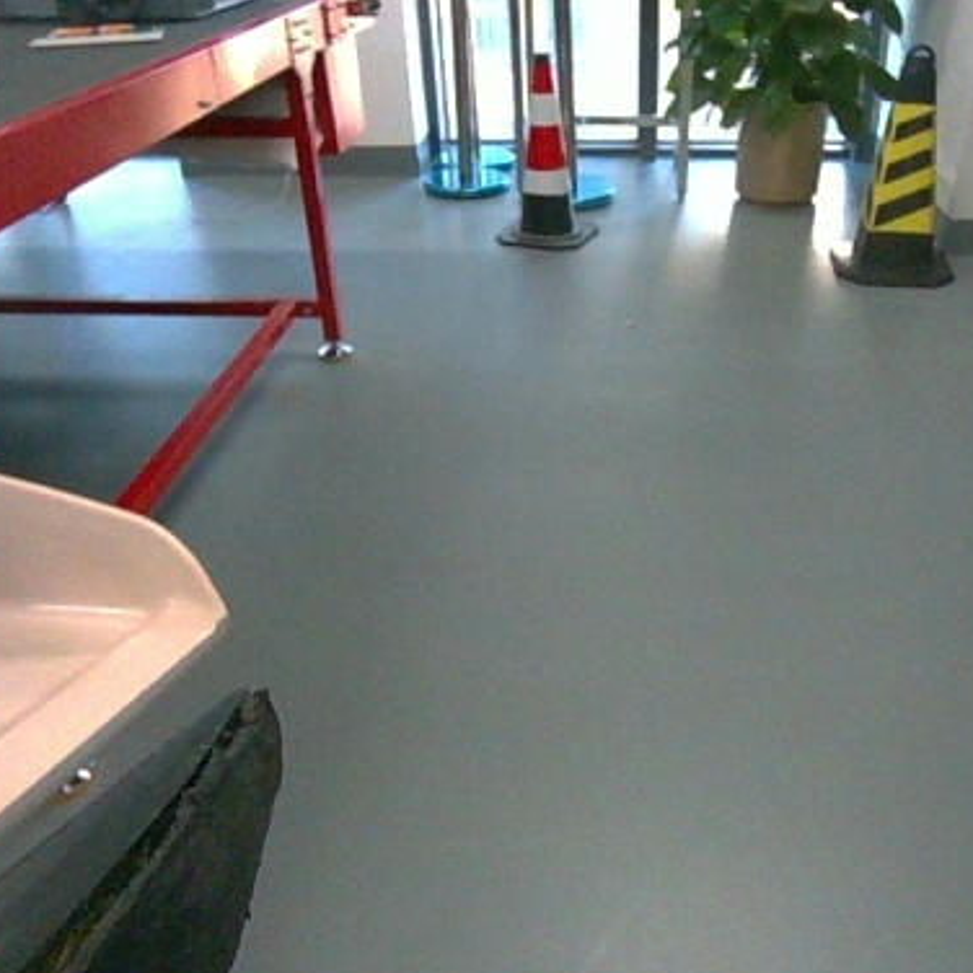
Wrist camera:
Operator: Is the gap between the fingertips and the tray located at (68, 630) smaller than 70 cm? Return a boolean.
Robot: True
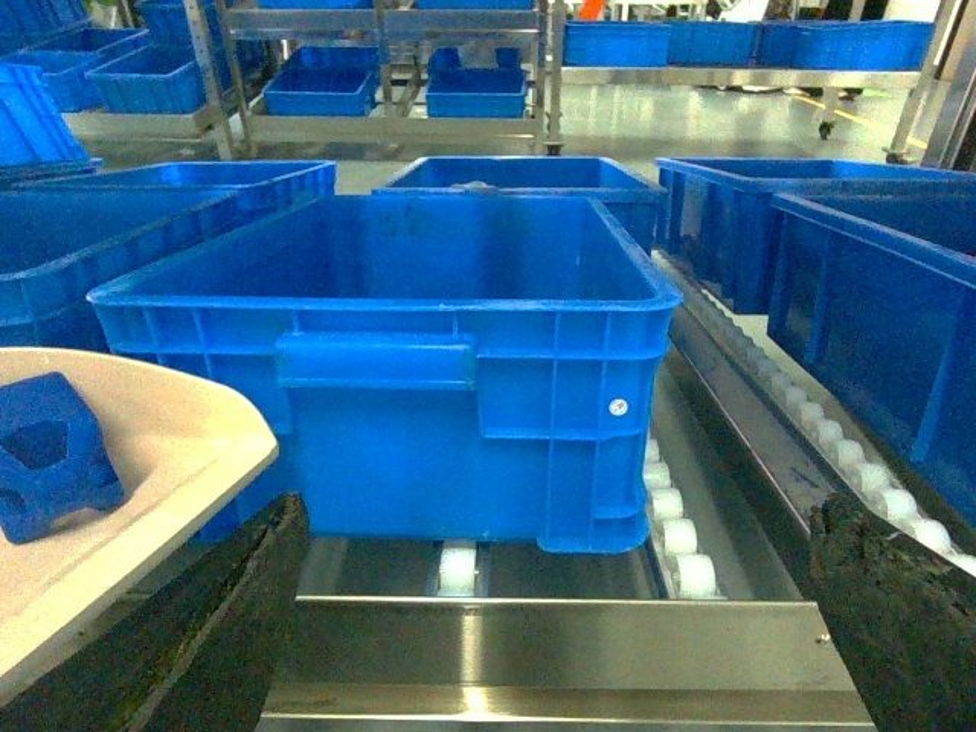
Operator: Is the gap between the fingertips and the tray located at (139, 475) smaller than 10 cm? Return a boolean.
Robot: False
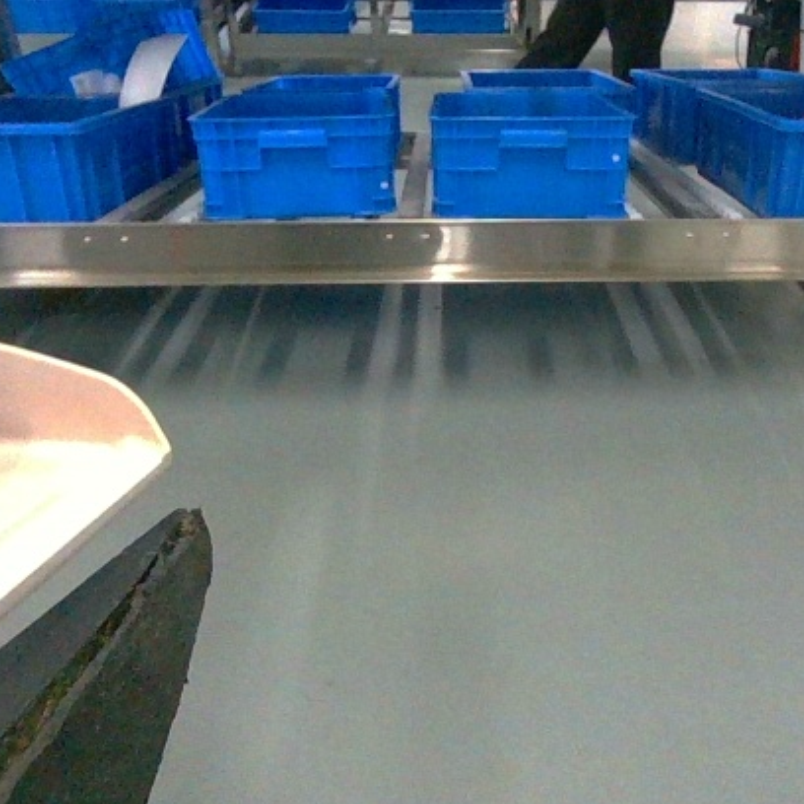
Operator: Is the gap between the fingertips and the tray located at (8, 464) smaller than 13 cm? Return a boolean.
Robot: False
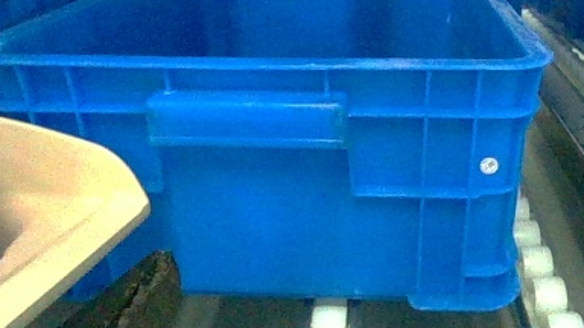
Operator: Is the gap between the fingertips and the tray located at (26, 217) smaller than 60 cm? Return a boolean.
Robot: True
